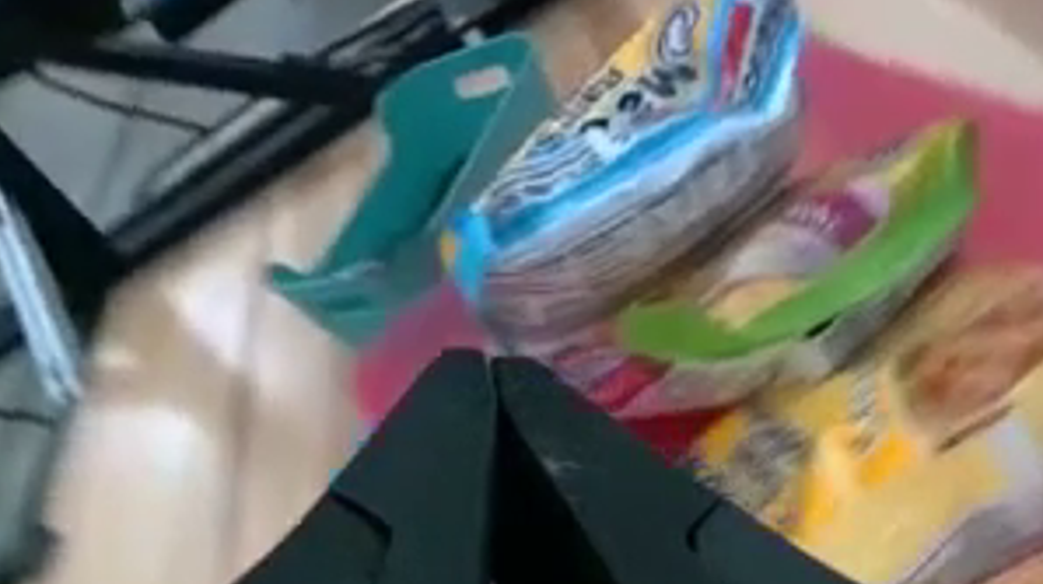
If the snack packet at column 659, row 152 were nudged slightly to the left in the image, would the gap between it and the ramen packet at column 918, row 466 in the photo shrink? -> no
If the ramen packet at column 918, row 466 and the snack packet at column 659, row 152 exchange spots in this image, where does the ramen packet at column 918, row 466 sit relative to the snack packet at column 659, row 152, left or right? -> left
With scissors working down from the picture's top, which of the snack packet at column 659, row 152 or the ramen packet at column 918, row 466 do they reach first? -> the snack packet
